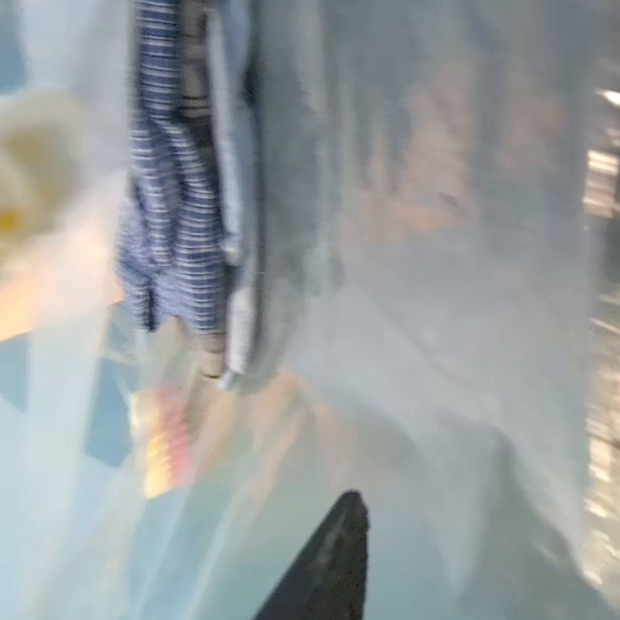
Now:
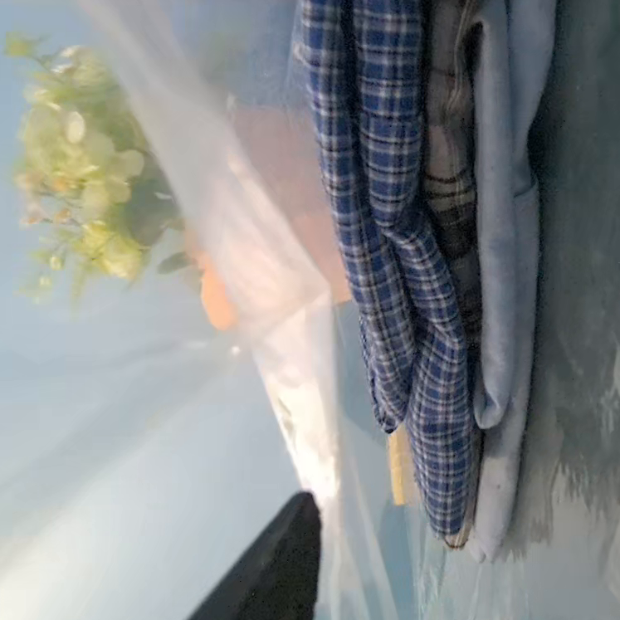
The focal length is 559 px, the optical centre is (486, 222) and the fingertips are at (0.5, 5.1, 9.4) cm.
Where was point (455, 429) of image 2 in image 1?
[210, 256]
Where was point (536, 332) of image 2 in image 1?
[260, 199]
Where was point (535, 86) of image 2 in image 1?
[243, 49]
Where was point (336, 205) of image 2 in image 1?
[129, 105]
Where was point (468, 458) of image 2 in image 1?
[220, 281]
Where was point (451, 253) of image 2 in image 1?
[200, 143]
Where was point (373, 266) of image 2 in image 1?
[152, 144]
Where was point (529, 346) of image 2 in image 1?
[255, 206]
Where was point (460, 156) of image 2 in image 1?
[201, 85]
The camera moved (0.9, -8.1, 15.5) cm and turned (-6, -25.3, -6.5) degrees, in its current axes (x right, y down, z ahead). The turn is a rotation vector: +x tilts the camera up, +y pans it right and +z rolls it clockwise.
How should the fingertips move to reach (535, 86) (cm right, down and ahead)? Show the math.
In image 1: (243, 49)
Lens distortion: small, but non-square pixels can throw off triangulation
Estimated depth ≈ 14.4 cm
Right of the camera ≈ 1.3 cm
Down from the camera ≈ -3.3 cm
Offset = (right, down, depth) - fingertips = (1.3, -3.3, 14.4) - (0.5, 5.1, 9.4) = (0.8, -8.4, 5.0) cm
Between the fingers? no
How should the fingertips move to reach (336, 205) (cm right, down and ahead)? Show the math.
In image 1: (129, 105)
Lens distortion: small, but non-square pixels can throw off triangulation
Estimated depth ≈ 14.1 cm
Right of the camera = (x - centre x) · depth / focal length = (336 - 486) · 14.1 / 559 = -3.8 cm
Down from the camera = (y - centre y) · depth / focal length = (205 - 222) · 14.1 / 559 = -0.4 cm
Offset = (right, down, depth) - fingertips = (-3.8, -0.4, 14.1) - (0.5, 5.1, 9.4) = (-4.3, -5.5, 4.7) cm
Between the fingers? no
